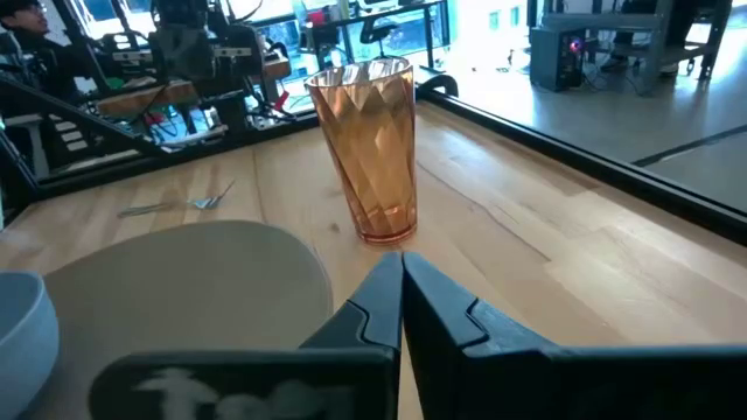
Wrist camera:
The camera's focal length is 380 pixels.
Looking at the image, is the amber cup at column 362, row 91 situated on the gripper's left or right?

Left

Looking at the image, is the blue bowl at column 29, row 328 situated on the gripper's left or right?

Left

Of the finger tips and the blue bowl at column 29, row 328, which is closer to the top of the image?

The finger tips

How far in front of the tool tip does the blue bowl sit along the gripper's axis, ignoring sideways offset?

~104 mm

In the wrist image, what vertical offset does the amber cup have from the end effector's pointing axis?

Up: 37 mm

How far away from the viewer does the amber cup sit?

~292 mm

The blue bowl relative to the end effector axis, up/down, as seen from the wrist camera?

Down: 103 mm

